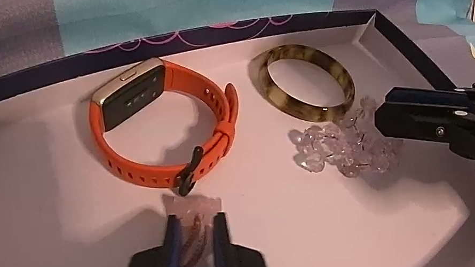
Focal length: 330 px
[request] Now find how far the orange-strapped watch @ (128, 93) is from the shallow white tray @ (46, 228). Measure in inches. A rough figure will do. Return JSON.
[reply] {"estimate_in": 3}
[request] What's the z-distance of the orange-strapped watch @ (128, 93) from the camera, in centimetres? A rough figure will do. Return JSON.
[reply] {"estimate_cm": 15}
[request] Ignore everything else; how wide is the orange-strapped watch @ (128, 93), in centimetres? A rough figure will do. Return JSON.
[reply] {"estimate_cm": 7}
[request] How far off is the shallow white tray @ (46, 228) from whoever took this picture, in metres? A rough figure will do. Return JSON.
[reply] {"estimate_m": 0.13}
